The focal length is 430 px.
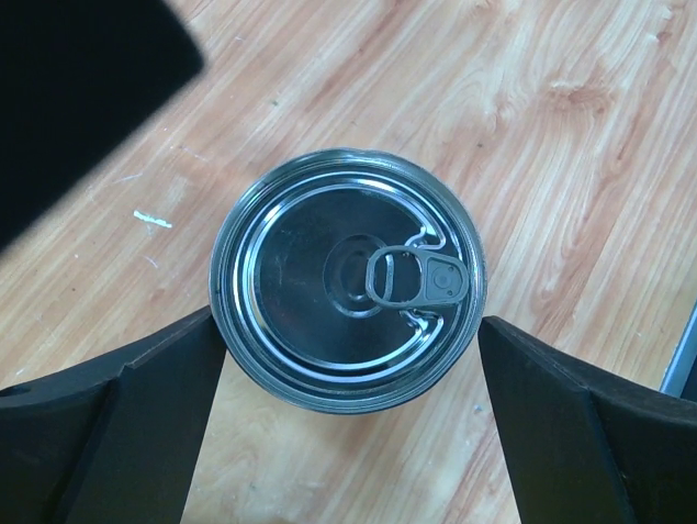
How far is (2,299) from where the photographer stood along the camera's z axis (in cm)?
24.7

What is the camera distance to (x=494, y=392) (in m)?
0.131

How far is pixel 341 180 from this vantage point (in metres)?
0.137

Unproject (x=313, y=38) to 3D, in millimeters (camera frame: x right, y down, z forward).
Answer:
(-24, -155, 298)

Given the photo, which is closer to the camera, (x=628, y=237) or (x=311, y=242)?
(x=311, y=242)

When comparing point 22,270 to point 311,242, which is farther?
point 22,270

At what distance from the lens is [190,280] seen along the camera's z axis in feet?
0.812

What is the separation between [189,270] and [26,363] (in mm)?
100

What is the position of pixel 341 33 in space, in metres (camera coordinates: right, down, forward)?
(-0.005, -0.159, 0.299)

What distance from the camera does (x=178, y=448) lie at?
110 mm

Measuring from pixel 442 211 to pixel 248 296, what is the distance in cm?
6.5

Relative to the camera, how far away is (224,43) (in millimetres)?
298

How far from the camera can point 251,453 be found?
219 millimetres

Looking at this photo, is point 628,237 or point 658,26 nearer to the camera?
point 628,237

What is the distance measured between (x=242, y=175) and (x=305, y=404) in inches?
7.16

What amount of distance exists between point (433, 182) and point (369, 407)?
7.1 cm

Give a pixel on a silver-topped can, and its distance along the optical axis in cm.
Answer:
(347, 289), 12.9 cm

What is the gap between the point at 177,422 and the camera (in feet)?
0.356
